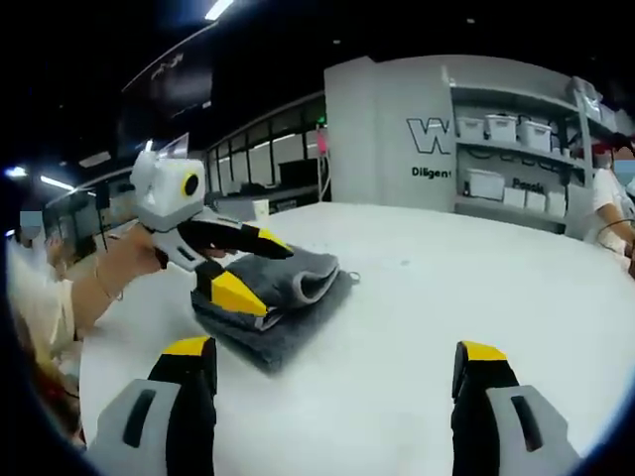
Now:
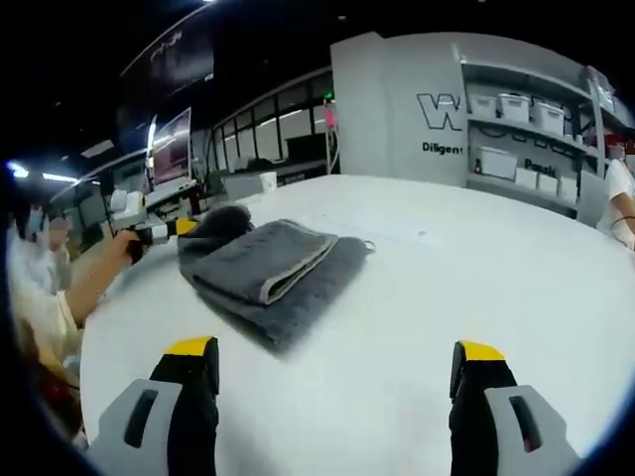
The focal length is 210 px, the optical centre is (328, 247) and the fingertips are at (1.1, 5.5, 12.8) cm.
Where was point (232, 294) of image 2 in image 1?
[229, 320]
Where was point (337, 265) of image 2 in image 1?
[325, 295]
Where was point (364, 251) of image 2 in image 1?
[350, 282]
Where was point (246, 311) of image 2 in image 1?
[242, 336]
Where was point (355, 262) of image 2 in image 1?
[342, 292]
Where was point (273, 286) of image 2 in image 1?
[268, 313]
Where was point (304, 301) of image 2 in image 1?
[295, 328]
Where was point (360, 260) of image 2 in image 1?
[346, 290]
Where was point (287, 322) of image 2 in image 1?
[280, 347]
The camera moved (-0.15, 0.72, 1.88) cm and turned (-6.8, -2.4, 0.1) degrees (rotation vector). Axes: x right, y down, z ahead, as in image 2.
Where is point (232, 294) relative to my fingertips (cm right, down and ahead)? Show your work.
Same point in image 1: (229, 320)
Lens distortion: too large to triangulate
Estimated depth ≈ 18.5 cm
Right of the camera ≈ -9.3 cm
Down from the camera ≈ 4.5 cm
Offset = (right, down, depth) - fingertips = (-9.3, 4.5, 18.5) - (1.1, 5.5, 12.8) = (-10.4, -1.0, 5.7) cm
Would closing now pinch that exact spot? no
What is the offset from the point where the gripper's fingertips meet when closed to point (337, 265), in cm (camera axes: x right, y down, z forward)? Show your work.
Same point in image 1: (325, 295)
Lens distortion: small
With the camera's turn undone = (325, 295) rotated by (6.8, 2.4, -0.1) degrees = (334, 269)
Disparity in y = 269 - 265 = 4 px, too small to triangulate
Estimated depth ≈ 24.0 cm
Right of the camera = (x - centre x) · depth / focal length = (337 - 328) · 24.0 / 210 = 1.0 cm
Down from the camera = (y - centre y) · depth / focal length = (265 - 247) · 24.0 / 210 = 2.1 cm
Offset = (right, down, depth) - fingertips = (1.0, 2.1, 24.0) - (1.1, 5.5, 12.8) = (-0.1, -3.4, 11.2) cm
Would closing now pinch that exact spot? no
